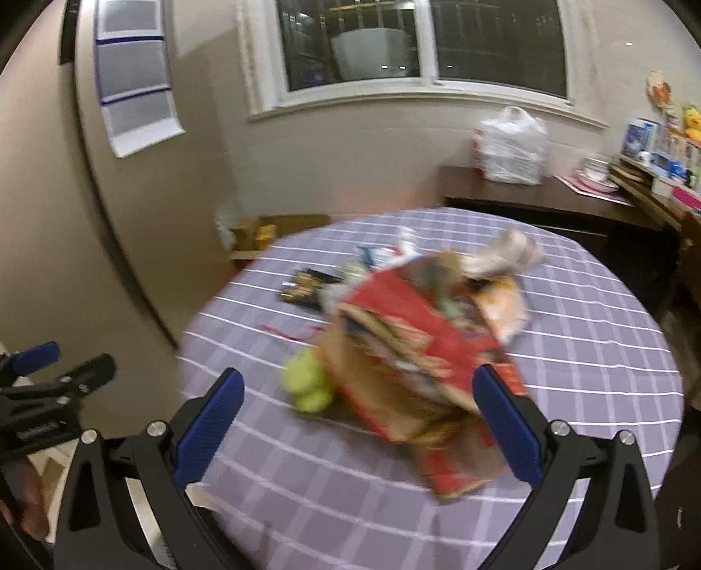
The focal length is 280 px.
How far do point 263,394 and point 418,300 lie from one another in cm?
14.7

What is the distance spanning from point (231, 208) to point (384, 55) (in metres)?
1.080

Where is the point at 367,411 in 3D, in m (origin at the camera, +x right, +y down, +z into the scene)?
(0.010, 0.076, 0.155)

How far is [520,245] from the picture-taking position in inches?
8.38

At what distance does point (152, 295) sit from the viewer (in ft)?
2.258

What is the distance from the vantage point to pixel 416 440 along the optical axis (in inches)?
5.76

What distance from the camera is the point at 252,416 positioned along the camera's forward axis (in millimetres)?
196

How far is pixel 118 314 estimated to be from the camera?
1.845ft

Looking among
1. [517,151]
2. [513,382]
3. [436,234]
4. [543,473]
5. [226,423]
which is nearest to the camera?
[543,473]

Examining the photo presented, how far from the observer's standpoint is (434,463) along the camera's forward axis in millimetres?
141

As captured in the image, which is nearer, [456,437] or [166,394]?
[456,437]

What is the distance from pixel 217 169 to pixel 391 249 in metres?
1.266

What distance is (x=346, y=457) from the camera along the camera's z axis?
0.165 meters

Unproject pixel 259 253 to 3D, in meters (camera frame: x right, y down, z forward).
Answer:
(-0.409, -0.144, 1.206)

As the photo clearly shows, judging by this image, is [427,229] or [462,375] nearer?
[462,375]

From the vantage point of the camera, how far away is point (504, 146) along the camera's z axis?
2.347ft

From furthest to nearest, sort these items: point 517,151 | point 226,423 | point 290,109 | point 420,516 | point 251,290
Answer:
point 290,109, point 517,151, point 251,290, point 420,516, point 226,423

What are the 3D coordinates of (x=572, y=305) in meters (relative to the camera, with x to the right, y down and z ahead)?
(0.255, 0.022, 0.244)

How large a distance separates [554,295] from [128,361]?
3.135 feet

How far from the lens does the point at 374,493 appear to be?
0.141m

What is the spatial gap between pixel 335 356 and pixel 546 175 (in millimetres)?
1185

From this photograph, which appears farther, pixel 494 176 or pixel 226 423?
pixel 494 176

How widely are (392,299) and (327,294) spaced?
9.4 cm
